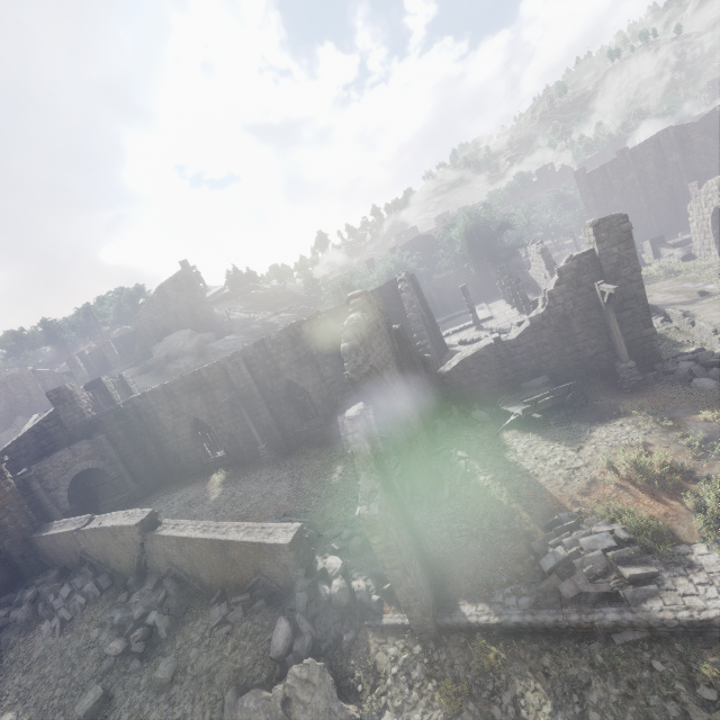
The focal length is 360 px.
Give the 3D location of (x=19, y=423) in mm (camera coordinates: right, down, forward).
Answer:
(-44164, 8249, 46719)

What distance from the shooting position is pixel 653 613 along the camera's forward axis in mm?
7406

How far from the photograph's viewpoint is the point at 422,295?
2711 cm

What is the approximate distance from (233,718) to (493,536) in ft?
27.3

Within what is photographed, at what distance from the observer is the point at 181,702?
10.3 m

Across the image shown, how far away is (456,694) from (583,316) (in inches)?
592

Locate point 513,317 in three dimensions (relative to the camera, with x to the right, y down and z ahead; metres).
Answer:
(12.38, -3.40, 29.03)

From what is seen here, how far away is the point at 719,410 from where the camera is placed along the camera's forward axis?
11.6 m

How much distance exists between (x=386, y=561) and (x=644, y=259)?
142 ft

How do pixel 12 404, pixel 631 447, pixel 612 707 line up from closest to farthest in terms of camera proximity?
pixel 612 707
pixel 631 447
pixel 12 404

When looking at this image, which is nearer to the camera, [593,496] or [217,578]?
[593,496]

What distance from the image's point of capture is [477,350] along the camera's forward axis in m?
18.0

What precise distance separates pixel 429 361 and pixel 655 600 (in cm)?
1216

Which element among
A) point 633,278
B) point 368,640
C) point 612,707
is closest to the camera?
point 612,707

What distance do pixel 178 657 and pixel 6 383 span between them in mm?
55660

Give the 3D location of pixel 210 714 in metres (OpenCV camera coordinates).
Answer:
(-4.04, 9.63, 9.77)

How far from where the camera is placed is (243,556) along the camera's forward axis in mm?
11883

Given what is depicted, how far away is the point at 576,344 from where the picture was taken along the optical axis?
55.4 feet

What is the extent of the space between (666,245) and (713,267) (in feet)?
33.0

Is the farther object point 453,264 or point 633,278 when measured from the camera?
point 453,264

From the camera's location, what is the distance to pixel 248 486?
19453mm

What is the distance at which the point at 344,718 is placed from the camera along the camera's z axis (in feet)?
26.8

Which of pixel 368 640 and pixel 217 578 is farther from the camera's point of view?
pixel 217 578
